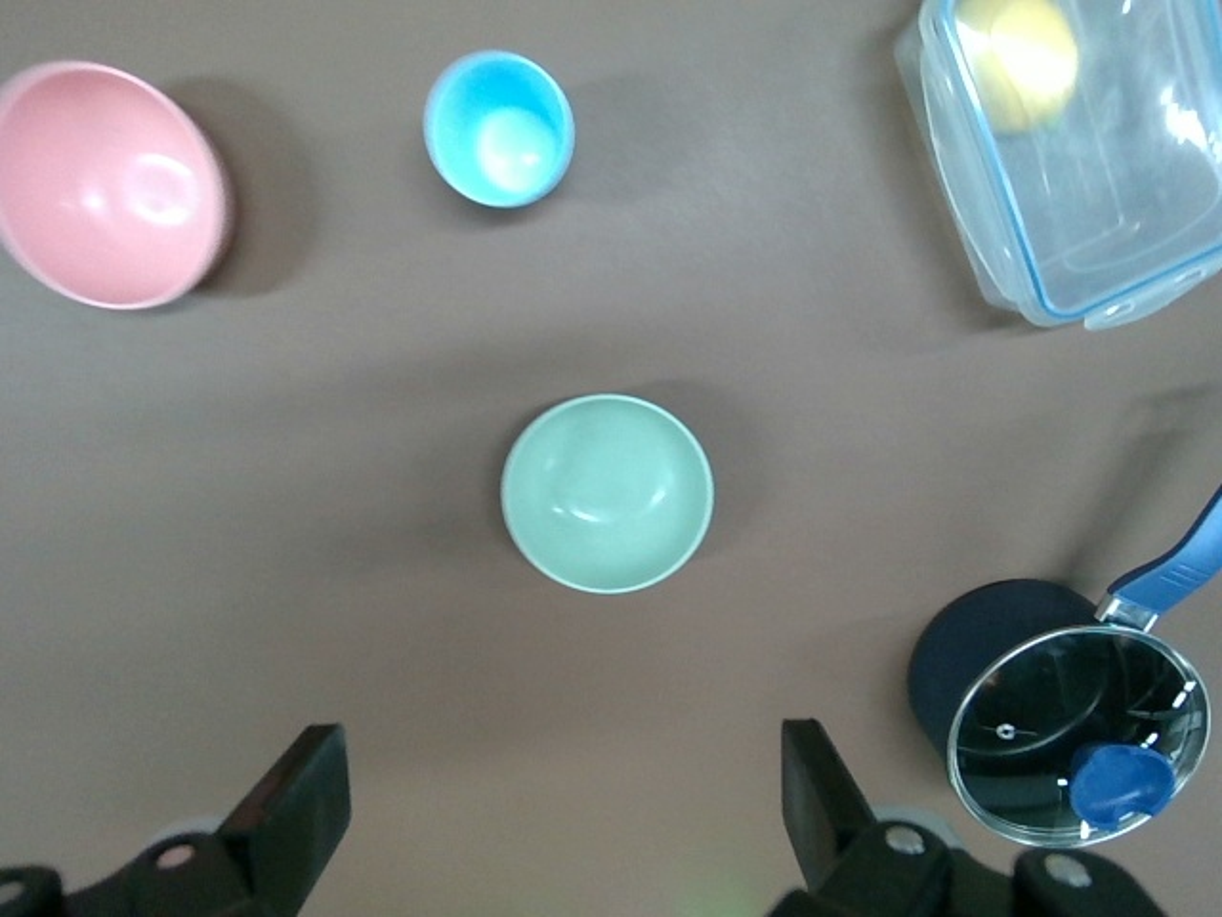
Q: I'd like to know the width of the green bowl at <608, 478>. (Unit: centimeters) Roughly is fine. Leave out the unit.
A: 14
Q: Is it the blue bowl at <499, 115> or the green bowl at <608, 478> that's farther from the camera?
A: green bowl
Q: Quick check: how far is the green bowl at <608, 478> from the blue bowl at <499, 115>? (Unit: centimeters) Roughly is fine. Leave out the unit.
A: 25
